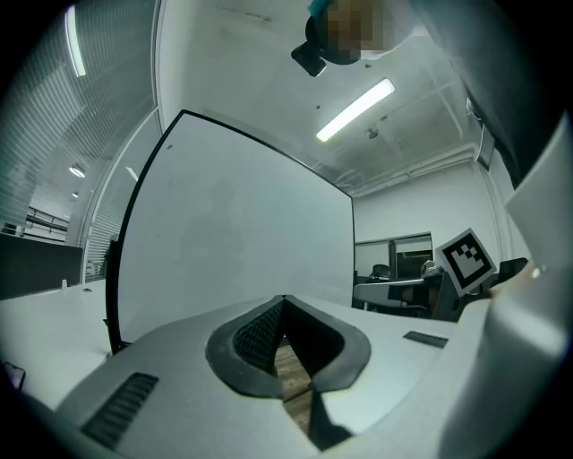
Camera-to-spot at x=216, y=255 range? Around 37 centimeters.
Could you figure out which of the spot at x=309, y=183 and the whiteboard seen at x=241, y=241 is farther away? The spot at x=309, y=183.
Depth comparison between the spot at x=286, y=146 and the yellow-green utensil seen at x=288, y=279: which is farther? No yellow-green utensil in this image.
